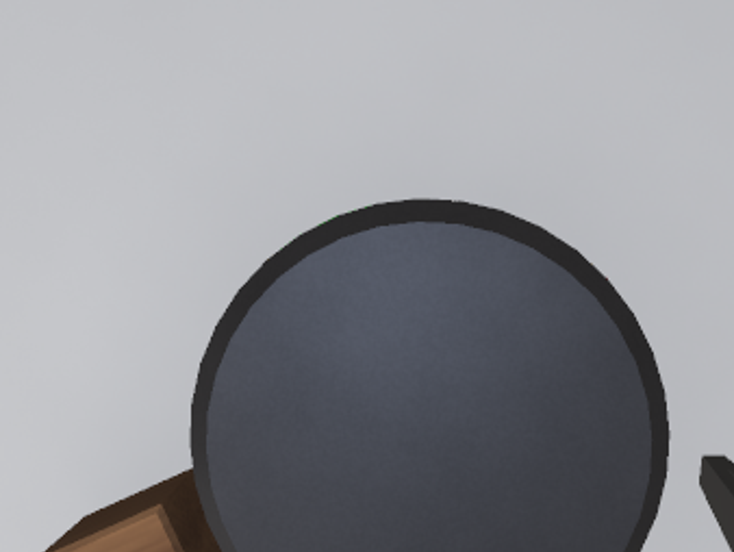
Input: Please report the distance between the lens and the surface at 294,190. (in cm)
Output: Its depth is about 18.8cm.
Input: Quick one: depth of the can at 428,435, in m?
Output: It's 0.154m away.
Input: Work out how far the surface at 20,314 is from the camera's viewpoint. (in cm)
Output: It's roughly 19.4cm from the lens.
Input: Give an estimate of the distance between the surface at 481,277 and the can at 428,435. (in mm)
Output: That's roughly 29mm.
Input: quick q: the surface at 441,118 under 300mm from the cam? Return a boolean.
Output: True
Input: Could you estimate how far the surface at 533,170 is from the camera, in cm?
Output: Estimated at 18.4cm.
